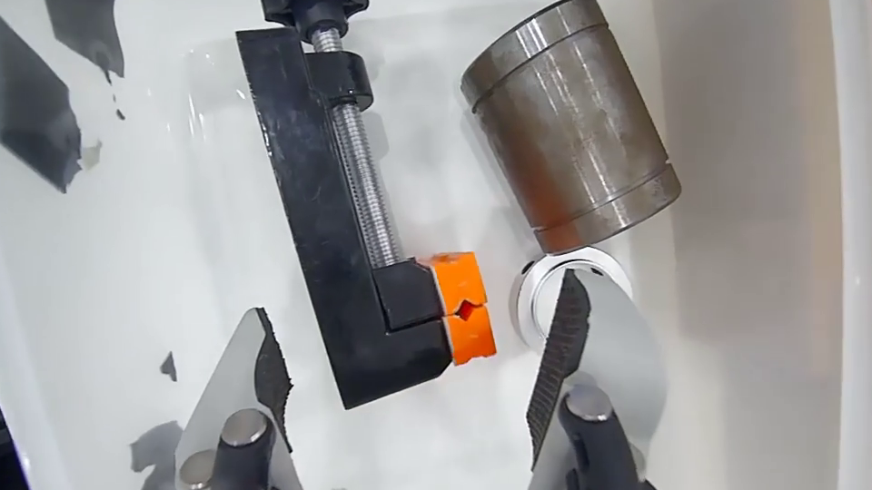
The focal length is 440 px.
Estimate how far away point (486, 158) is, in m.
0.177
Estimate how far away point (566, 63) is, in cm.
12.6
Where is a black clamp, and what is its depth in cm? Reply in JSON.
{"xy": [321, 209], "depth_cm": 12.1}
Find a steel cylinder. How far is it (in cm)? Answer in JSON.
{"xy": [569, 123], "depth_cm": 13.0}
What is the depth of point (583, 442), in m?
0.080
